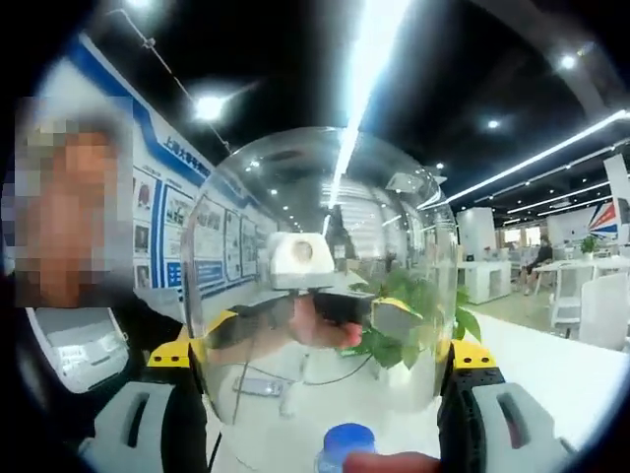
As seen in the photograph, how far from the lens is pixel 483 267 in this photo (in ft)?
9.42

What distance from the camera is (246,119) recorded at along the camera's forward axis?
2.20 m

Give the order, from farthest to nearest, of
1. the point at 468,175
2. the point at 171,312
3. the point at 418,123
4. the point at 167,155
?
the point at 468,175 → the point at 418,123 → the point at 167,155 → the point at 171,312

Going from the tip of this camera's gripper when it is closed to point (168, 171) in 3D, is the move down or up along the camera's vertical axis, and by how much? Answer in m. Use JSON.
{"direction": "up", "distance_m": 0.784}

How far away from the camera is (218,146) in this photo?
2578 mm

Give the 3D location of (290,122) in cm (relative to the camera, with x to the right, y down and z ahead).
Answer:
(-42.2, -154.2, 235.3)

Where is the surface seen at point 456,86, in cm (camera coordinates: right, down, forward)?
(145.0, -170.7, 144.1)

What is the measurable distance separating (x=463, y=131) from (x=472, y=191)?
2.30m

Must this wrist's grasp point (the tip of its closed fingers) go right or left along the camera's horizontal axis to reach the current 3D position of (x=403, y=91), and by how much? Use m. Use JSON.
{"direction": "right", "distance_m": 0.867}

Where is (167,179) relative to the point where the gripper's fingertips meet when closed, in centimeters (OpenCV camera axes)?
(-160.3, -69.4, 149.8)

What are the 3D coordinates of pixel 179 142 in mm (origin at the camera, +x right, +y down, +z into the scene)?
(-1628, -1130, 1744)

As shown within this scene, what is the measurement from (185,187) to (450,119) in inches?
133.72

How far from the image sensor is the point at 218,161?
272.6 centimetres

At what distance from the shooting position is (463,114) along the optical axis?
1.84 meters

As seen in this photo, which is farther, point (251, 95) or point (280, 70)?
point (251, 95)

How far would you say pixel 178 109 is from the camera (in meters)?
1.51

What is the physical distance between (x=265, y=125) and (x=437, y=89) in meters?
2.18

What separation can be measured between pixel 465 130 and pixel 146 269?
402.2cm

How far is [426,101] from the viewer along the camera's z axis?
182.1 centimetres

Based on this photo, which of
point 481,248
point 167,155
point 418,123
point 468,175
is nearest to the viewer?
point 167,155

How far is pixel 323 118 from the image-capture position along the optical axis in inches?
89.37

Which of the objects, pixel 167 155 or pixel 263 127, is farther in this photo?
pixel 263 127

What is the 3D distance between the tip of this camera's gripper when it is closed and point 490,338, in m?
0.83

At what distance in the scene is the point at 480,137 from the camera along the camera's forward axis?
2128 mm

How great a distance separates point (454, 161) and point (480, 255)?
3392mm

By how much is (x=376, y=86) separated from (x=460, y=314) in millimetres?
2295

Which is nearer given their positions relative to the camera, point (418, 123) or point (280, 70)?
point (280, 70)
